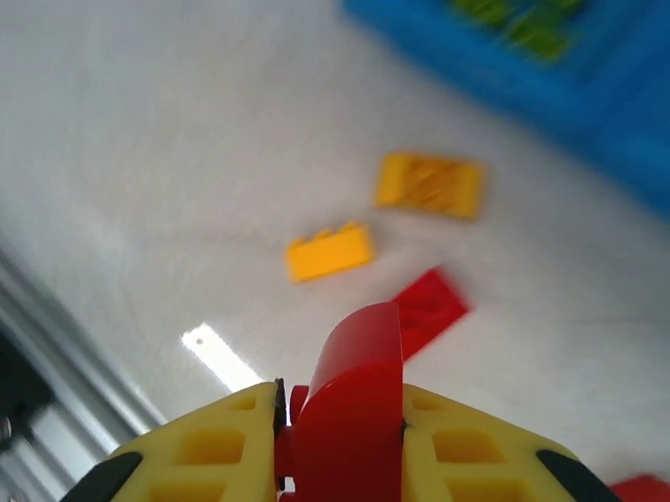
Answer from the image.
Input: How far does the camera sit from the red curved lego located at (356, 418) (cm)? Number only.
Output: 7.1
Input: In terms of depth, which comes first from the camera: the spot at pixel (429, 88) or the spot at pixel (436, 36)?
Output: spot at pixel (436, 36)
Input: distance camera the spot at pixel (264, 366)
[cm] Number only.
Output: 26.1
